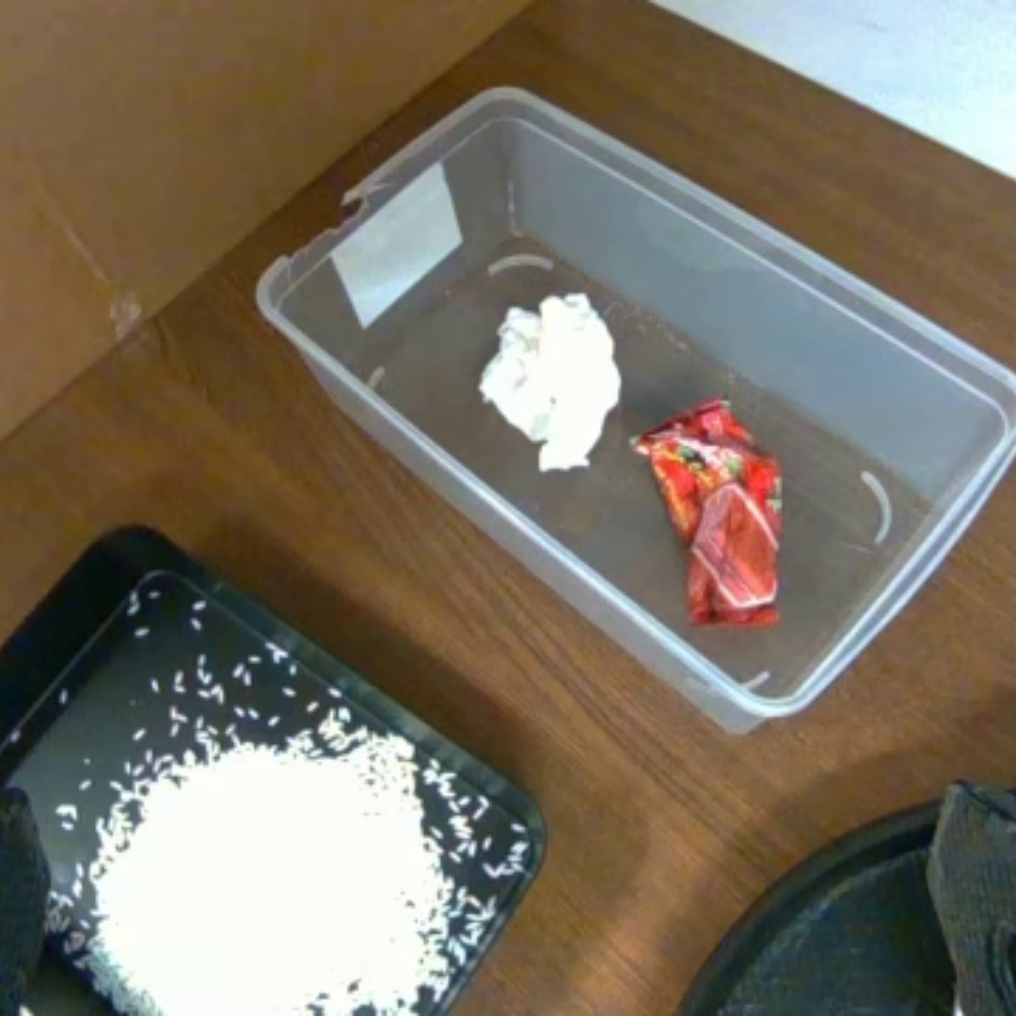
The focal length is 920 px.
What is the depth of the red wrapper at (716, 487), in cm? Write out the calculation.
True size: about 11.2 cm
Opposite edges: (692, 410), (761, 625)
Apparent size = sqrt((761 - 692)^2 + (625 - 410)^2) = 226 px
Depth = focal length * true size / apparent size = 920 * 11.2 / 226 = 45.6 cm
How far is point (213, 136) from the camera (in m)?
0.523
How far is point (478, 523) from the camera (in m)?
0.469
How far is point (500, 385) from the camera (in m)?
0.499
